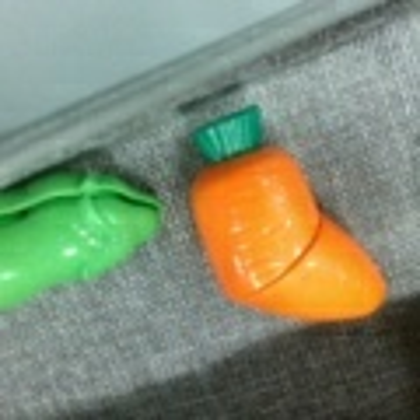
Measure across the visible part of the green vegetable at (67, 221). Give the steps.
True span ≈ 3.0 cm
Edges: (51, 176), (88, 278)
Apparent span = √((88 − 51)² + (278 − 176)²) = 109 px
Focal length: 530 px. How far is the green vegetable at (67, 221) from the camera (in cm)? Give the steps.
Distance from the camera = focal length × true span ÷ apparent span = 530 × 3.0 ÷ 109 = 14.6 cm
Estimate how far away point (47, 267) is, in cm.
14.5
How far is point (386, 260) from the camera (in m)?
0.18
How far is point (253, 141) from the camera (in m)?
0.15
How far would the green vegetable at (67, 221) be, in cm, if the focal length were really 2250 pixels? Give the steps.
Distance from the camera = focal length × true span ÷ apparent span = 2250 × 3.0 ÷ 109 = 61.9 cm
